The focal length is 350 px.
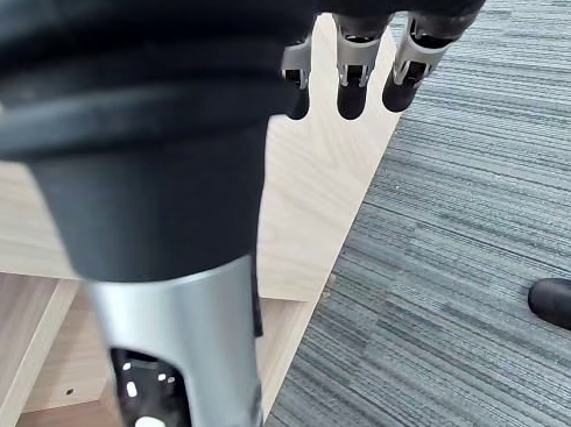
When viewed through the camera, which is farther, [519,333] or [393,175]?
[393,175]

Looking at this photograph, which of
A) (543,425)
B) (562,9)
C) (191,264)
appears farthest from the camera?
(562,9)

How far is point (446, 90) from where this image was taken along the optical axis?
0.66 meters

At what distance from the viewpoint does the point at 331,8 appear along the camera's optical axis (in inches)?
2.90

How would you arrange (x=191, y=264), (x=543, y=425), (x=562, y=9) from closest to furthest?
(x=191, y=264), (x=543, y=425), (x=562, y=9)

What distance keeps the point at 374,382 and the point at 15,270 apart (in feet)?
1.77

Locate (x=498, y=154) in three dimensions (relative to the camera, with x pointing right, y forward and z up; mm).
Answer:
(366, 587, 103)

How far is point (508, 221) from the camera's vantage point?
55.4cm

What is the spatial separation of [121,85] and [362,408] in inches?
25.87

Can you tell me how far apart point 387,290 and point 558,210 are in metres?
0.30

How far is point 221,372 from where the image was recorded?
2.54 inches

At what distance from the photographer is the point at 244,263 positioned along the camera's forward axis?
2.60 inches

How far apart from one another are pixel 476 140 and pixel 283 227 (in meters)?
0.40

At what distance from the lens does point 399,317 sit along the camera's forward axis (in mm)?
598

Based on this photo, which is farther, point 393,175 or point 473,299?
point 393,175

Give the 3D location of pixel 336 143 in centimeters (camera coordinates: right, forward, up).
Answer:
(7.3, 50.8, 10.2)

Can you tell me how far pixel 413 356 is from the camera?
0.57m

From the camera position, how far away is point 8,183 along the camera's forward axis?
0.706 feet

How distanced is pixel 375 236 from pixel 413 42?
0.55 meters

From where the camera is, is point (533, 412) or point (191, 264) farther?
point (533, 412)

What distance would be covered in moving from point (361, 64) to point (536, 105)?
0.59 meters

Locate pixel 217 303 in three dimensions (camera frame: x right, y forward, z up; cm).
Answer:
(-1.2, 6.1, -1.5)

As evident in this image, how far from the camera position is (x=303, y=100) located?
0.17 meters
